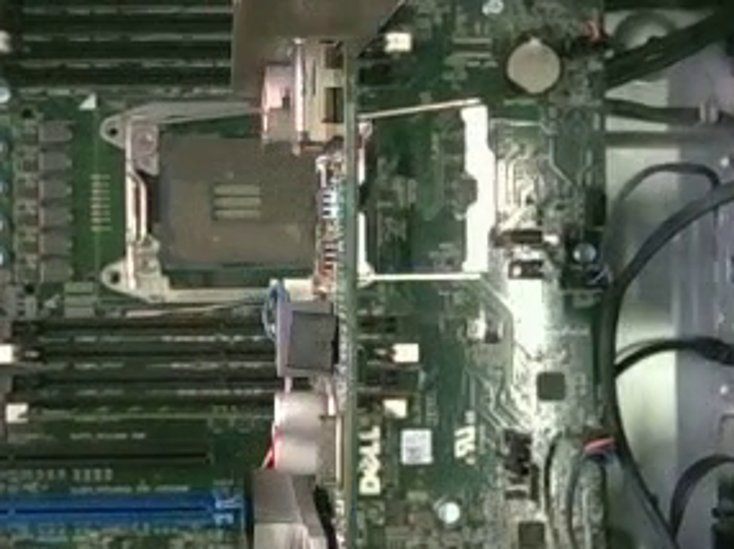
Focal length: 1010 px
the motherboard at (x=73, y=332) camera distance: 372 mm
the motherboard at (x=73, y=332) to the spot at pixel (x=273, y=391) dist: 79 mm
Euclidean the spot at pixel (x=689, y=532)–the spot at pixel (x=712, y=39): 194 mm
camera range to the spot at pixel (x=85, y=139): 375 mm
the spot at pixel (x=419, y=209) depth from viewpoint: 393 mm
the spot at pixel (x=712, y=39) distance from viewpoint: 421 mm
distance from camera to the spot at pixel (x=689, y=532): 403 mm
